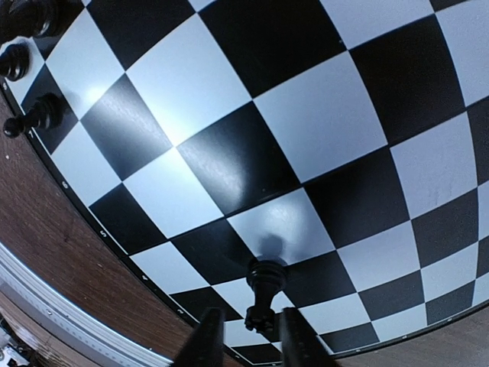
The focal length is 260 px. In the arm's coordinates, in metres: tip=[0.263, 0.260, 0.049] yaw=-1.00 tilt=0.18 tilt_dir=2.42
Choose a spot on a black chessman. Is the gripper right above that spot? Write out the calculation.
Black chessman: pixel (44, 115)
Going straight down, the gripper lands at: (252, 320)
Offset right in the image ≈ -0.088 m
Offset up in the image ≈ 0.080 m
Image right, in the arm's axes = (cos(yaw), sin(yaw)) = (cos(-1.00), sin(-1.00)) = (0.540, -0.841)
Image up, in the arm's axes = (-sin(yaw), cos(yaw)) = (0.841, 0.540)
Move = offset right * image right + offset up * image up = -0.088 * (0.540, -0.841) + 0.080 * (0.841, 0.540) = (0.020, 0.117) m
Target = tip + move = (0.263, 0.260) + (0.020, 0.117) = (0.283, 0.377) m
Distance to move = sqrt(0.020^2 + 0.117^2) = 0.119 m
Lined up (within 0.02 m)? 0.119 >= 0.02, so no
